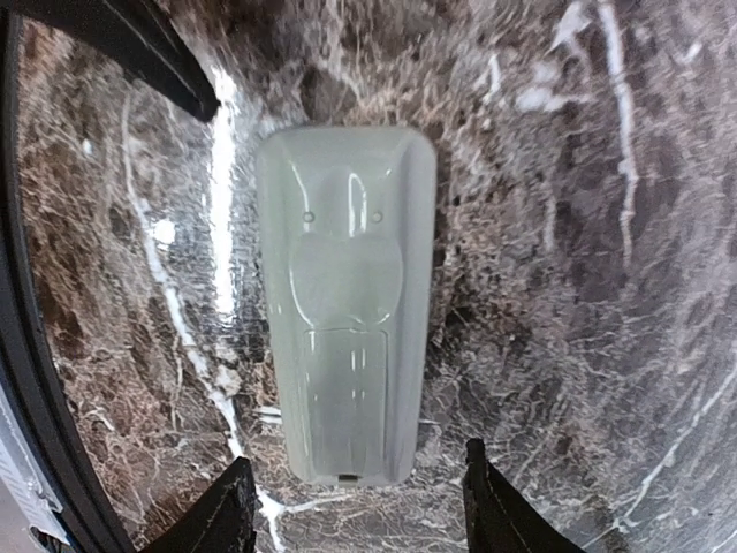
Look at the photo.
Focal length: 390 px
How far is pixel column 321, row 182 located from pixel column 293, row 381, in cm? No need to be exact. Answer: 6 centimeters
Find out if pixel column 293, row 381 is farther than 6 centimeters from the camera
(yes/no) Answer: yes
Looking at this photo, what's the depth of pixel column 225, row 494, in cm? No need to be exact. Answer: 7 centimeters
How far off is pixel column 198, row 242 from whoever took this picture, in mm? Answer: 126 millimeters
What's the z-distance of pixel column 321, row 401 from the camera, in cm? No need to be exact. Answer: 12 centimeters
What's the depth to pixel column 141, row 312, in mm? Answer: 137 millimeters
